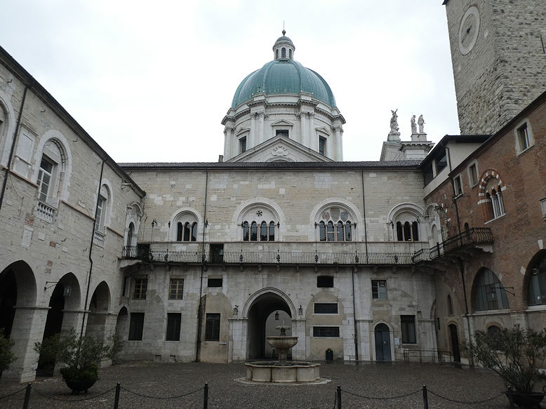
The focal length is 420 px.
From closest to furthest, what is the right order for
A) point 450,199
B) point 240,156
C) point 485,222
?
point 485,222
point 450,199
point 240,156

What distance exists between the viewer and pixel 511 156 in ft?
59.6

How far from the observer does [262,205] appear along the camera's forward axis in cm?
2775

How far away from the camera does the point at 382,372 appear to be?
61.8 feet

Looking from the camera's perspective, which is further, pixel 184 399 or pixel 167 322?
pixel 167 322

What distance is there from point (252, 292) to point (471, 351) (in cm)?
1492

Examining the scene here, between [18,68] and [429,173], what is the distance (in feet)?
74.5

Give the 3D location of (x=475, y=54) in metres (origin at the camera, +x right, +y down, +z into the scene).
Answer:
(13.36, -9.91, 27.86)

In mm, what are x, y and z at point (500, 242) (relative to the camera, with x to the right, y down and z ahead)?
(10095, 1680, 18719)

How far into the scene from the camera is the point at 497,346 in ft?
38.8

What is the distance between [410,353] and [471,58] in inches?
772

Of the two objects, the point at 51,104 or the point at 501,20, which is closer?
the point at 51,104

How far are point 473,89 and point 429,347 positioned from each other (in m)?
16.9

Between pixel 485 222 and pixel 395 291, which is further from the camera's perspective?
pixel 395 291

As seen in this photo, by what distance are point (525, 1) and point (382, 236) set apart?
17.0 m

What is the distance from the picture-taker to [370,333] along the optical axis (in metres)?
24.9

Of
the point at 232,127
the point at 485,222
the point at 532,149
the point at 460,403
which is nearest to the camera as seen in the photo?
the point at 460,403

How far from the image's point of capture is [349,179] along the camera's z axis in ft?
91.9

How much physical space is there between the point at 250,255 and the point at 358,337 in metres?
8.08

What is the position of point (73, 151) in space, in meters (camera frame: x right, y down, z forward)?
(-9.00, -2.37, 19.03)

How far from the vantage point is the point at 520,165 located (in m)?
17.6

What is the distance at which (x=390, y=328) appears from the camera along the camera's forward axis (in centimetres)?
2497

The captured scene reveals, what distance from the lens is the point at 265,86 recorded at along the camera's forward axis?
144ft
